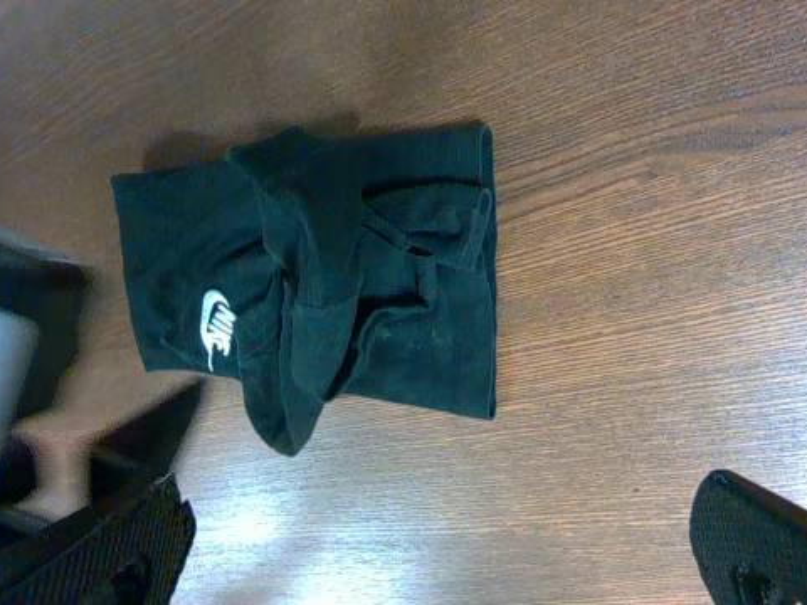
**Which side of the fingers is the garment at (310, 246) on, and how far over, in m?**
Left: 0.061 meters

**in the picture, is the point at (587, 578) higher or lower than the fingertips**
Lower

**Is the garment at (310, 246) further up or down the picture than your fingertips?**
Up

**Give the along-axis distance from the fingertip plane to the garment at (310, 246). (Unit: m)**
Around 0.174 meters

